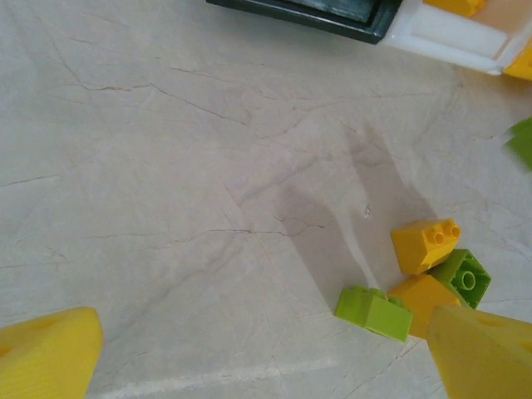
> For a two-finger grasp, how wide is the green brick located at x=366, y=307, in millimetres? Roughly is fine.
It measures about 24 mm.
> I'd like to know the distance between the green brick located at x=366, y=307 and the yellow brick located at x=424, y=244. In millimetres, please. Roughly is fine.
Around 59 mm, point to point.
